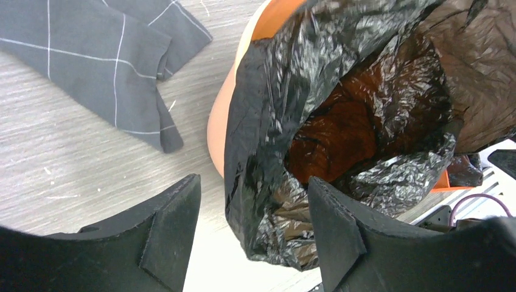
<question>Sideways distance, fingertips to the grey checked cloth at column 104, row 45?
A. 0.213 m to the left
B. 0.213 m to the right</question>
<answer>A. 0.213 m to the left</answer>
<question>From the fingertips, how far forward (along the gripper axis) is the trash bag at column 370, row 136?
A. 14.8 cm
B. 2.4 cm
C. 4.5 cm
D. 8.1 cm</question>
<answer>A. 14.8 cm</answer>
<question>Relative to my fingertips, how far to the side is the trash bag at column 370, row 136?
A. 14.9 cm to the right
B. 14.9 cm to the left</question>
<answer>A. 14.9 cm to the right</answer>
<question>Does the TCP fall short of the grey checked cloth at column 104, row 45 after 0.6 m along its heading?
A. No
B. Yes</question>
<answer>A. No</answer>
